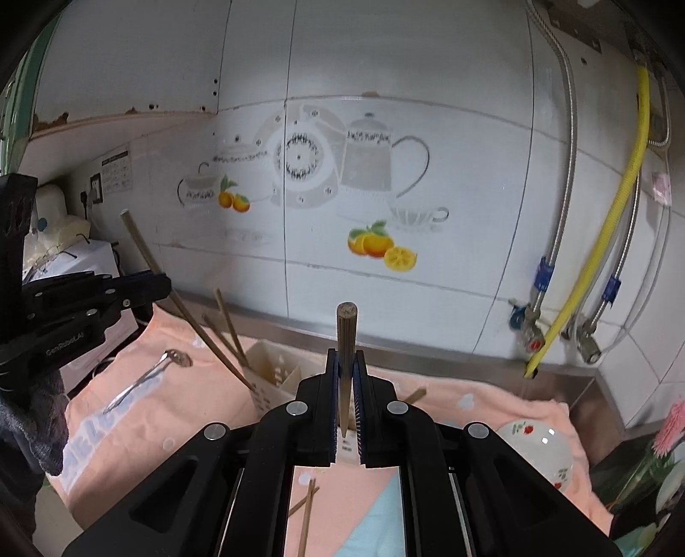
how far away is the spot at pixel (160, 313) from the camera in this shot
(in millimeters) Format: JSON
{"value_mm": 525}
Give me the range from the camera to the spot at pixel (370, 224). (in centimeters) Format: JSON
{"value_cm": 34.8}
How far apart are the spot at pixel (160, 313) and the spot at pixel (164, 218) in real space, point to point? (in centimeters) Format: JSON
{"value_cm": 23.3}
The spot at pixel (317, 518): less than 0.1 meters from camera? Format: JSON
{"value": false}
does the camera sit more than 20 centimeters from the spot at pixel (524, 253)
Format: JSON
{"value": true}
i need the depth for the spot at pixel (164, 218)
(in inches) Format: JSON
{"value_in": 17.3}
